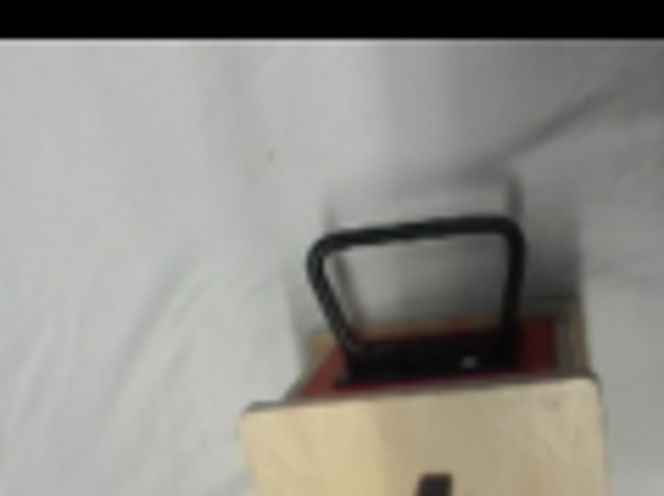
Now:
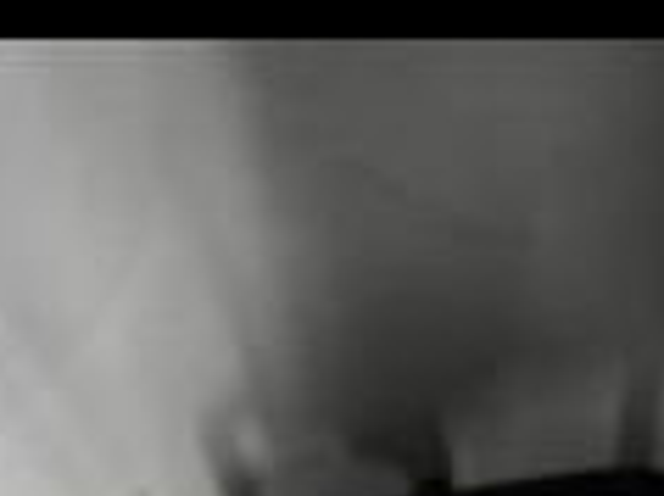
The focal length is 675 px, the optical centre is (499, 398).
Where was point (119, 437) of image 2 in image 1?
[268, 122]
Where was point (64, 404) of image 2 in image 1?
[246, 102]
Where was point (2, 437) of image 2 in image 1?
[217, 118]
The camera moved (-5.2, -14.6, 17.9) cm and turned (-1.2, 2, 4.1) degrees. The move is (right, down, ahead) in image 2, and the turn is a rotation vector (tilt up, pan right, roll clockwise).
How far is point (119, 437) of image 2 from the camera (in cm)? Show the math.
In image 1: (268, 122)
Lens distortion: small
Corrected for the turn = (268, 122) rotated by (1.2, -2, -4.1) degrees = (219, 120)
Shift in y = 120 − 437 = -317 px
Pixels from centre = 120 − 398 = -278 px
Depth = (focal length × move down − pixels from centre × move ahead) ÷ shift = (675 × (-14.6) − (-278) × 17.9) ÷ (-317) = (-9855 − (-4976.2)) ÷ (-317) = -4878.8 ÷ (-317) = 15.4 cm
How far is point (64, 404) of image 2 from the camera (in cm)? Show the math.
In image 1: (246, 102)
Lens distortion: small
Corrected for the turn = (246, 102) rotated by (1.2, -2, -4.1) degrees = (195, 101)
Shift in y = 101 − 404 = -303 px
Pixels from centre = 101 − 398 = -297 px
Depth = (focal length × move down − pixels from centre × move ahead) ÷ shift = (675 × (-14.6) − (-297) × 17.9) ÷ (-303) = (-9855 − (-5316.3)) ÷ (-303) = -4538.7 ÷ (-303) = 15.0 cm
